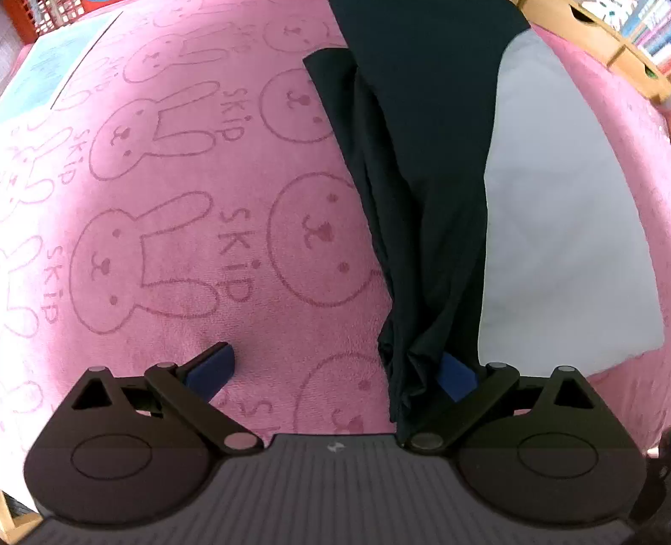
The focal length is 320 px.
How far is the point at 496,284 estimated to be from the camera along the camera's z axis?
150 millimetres

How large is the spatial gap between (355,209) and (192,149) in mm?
113

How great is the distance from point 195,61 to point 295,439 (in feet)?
0.897

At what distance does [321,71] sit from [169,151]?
0.116m

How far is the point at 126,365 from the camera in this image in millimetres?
141

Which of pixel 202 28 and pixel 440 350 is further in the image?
pixel 202 28

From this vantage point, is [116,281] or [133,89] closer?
[116,281]

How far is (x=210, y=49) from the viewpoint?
0.677ft

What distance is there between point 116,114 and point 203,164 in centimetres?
10.6

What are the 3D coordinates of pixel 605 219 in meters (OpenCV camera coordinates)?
(0.181, -0.035, 0.153)

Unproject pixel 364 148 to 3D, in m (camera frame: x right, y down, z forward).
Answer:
(0.015, -0.064, 0.156)

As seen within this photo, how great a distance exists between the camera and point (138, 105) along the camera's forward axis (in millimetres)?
184

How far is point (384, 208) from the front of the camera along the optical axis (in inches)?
5.64

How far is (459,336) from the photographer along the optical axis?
5.13 inches

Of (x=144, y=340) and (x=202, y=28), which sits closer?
(x=144, y=340)

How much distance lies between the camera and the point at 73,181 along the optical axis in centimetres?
16.3

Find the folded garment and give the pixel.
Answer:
[421, 167]

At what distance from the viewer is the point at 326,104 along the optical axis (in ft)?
0.602
